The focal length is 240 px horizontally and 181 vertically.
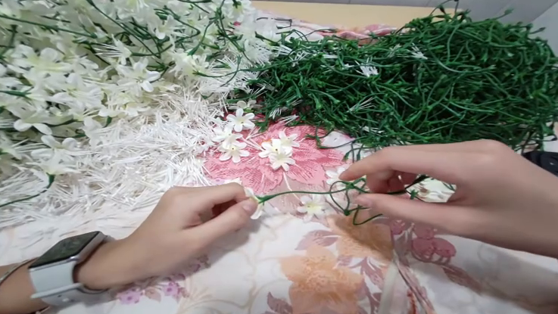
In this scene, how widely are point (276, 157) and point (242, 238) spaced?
0.108 metres

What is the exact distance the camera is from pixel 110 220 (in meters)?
0.194

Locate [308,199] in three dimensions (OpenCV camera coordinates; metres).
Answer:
(0.026, 0.053, 0.220)

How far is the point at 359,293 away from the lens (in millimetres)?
187

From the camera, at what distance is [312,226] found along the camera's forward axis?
0.710 feet

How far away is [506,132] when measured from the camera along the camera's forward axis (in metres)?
0.267

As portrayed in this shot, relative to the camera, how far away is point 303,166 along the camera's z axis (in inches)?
10.00

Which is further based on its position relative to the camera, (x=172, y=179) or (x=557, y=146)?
(x=557, y=146)

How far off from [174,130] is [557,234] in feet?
0.869

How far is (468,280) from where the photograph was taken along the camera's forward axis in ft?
0.699

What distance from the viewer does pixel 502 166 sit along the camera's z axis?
12.1 centimetres

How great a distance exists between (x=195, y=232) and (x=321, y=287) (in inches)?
4.95

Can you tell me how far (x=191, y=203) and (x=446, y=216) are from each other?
0.144 metres

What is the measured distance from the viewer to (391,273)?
20.1 cm

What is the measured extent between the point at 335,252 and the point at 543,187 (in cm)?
14.5

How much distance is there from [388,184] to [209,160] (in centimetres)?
16.6

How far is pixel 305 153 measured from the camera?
264 millimetres

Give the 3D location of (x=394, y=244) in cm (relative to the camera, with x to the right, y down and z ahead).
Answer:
(10.1, 10.4, 21.5)

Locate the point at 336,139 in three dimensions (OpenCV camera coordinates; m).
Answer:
(0.063, -0.025, 0.281)
